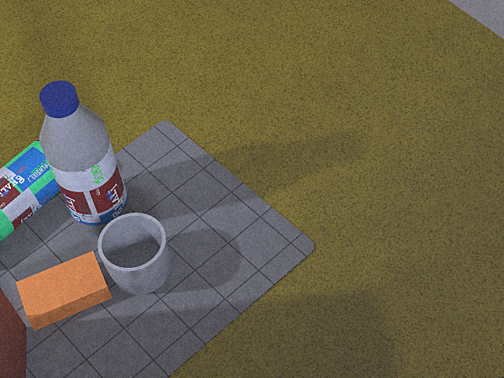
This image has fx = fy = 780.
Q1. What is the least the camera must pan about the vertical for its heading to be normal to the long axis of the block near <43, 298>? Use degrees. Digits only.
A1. 25

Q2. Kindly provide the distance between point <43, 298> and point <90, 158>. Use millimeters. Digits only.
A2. 134

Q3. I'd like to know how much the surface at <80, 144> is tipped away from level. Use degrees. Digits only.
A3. 64

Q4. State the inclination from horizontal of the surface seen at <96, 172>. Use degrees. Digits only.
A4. 90

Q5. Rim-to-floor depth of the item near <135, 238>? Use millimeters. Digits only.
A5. 42

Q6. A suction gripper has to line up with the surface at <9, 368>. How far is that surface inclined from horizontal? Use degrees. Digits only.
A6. 90

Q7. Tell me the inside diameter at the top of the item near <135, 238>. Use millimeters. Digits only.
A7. 54

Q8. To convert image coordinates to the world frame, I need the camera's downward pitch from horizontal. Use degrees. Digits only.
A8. 54

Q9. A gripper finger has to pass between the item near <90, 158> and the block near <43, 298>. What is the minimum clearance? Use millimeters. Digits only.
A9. 32

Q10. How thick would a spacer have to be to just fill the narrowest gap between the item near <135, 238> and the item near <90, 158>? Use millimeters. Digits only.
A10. 24

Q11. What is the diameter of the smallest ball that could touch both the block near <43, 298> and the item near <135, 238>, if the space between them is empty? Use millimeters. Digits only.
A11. 5

